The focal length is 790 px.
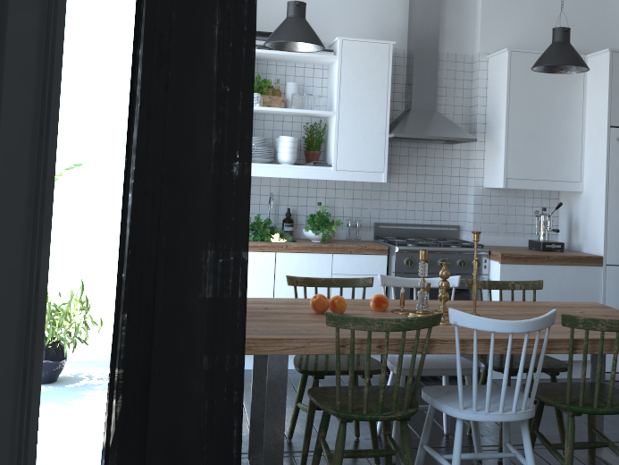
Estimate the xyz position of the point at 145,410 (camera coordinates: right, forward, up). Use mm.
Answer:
(-57, 290, -62)

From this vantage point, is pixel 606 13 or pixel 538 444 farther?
pixel 606 13

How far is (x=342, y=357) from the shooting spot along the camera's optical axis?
4.02 meters

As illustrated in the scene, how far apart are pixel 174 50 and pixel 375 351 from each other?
9.26 ft

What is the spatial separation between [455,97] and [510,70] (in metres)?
0.60

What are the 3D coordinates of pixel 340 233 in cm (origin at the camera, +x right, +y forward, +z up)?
(24, 608, -1)

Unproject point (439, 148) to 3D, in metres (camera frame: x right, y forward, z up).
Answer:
(1.03, 6.17, 0.66)

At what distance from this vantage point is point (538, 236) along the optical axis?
5926 mm

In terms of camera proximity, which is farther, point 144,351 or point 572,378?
point 572,378

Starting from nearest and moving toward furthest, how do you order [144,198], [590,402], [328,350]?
[144,198]
[328,350]
[590,402]

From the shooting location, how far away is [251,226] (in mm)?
5622

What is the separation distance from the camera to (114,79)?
7.48 feet

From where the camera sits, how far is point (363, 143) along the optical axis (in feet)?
18.6

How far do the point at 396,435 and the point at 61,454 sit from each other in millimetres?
2486

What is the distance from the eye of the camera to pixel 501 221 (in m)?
6.13

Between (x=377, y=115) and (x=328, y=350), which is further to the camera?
(x=377, y=115)

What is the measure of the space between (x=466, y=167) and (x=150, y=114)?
6.09 meters

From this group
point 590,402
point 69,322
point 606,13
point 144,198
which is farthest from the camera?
point 606,13

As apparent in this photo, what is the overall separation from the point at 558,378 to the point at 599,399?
2.34 m

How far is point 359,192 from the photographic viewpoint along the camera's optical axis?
6085 mm

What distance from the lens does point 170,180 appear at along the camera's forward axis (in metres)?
0.34

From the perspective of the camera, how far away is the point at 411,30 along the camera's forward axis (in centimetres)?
596

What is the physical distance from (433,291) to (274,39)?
2.11 metres
